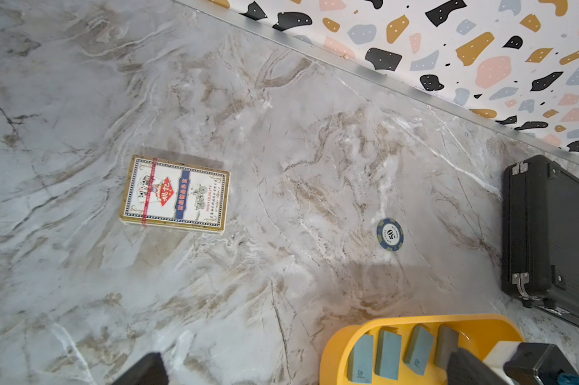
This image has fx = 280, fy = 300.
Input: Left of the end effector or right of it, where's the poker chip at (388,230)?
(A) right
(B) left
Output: A
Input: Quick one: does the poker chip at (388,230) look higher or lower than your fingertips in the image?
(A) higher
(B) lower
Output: A
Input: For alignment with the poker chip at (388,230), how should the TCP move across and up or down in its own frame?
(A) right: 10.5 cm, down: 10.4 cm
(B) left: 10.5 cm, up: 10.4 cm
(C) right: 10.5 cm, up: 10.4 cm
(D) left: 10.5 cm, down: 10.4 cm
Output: A
